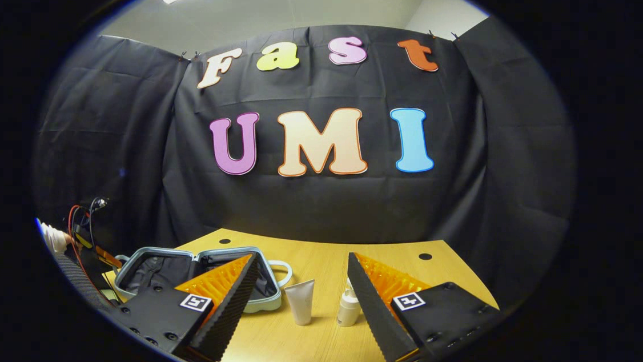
Determine whether pixel (293, 260) is positioned at a distance of less than 42 centimetres from the camera. no
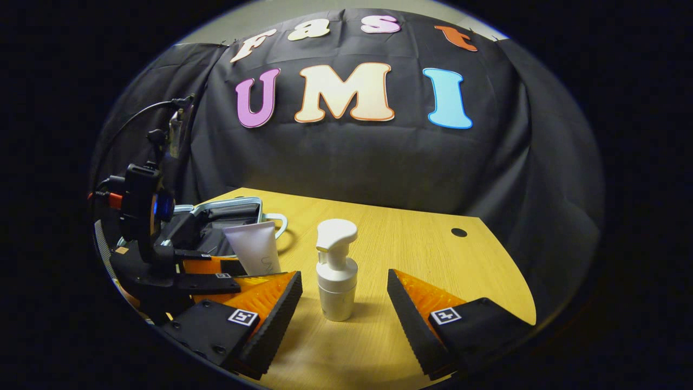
Determine whether pixel (242, 303) is positioned at a distance of less than 5 centimetres from the camera. no
